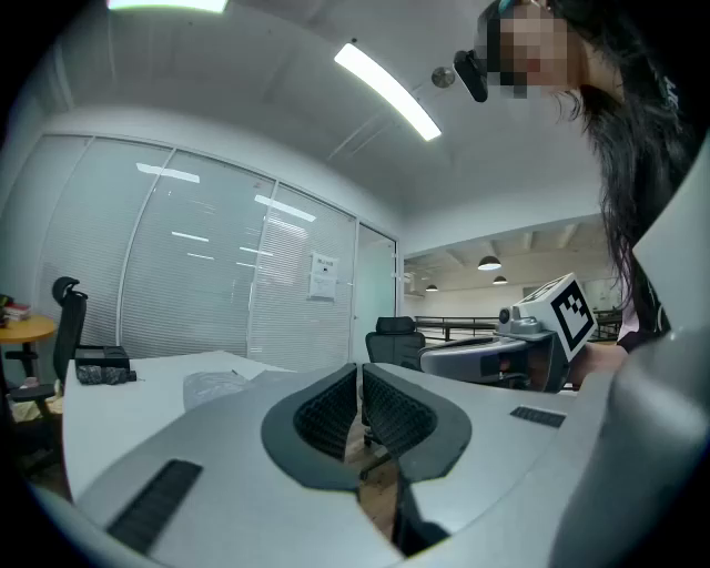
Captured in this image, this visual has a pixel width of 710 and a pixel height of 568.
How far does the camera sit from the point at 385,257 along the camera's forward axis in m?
2.615

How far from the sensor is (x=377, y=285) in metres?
2.418

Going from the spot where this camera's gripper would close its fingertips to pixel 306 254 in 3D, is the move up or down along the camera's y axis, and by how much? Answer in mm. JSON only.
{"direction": "up", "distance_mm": 346}

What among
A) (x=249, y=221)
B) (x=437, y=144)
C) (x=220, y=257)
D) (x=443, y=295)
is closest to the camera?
(x=220, y=257)

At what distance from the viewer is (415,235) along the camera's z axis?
2723 millimetres

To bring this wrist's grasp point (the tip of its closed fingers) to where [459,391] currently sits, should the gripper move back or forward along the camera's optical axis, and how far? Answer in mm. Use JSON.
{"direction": "back", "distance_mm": 44}

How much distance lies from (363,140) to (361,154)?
375 mm

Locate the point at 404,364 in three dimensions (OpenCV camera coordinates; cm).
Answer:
(37.9, 64.5, 122.5)

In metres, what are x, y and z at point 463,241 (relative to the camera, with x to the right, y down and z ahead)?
(1.499, -0.589, 2.094)

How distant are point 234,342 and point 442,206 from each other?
10.408ft

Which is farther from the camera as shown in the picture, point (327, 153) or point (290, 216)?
point (327, 153)

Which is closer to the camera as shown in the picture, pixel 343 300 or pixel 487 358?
pixel 487 358

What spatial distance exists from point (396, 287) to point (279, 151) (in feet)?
8.157

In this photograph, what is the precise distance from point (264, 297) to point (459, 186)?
3045mm

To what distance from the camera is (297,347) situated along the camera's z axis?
1.511 m

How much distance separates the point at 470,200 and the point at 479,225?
456mm

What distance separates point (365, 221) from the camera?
7.550ft

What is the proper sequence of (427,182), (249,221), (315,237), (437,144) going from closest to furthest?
(249,221) → (315,237) → (437,144) → (427,182)

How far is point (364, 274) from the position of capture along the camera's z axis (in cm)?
224.2

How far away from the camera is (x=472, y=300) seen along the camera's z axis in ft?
13.885

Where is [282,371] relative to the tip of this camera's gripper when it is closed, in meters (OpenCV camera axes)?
(-0.430, 0.449, 0.738)

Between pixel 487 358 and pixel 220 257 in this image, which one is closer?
pixel 487 358

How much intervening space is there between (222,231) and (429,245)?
2.643 metres

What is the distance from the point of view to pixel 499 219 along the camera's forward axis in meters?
1.708

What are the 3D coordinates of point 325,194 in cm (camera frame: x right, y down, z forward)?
(-37.4, -107.7, 188.5)

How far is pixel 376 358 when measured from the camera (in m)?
1.274

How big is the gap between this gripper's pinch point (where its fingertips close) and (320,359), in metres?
1.759
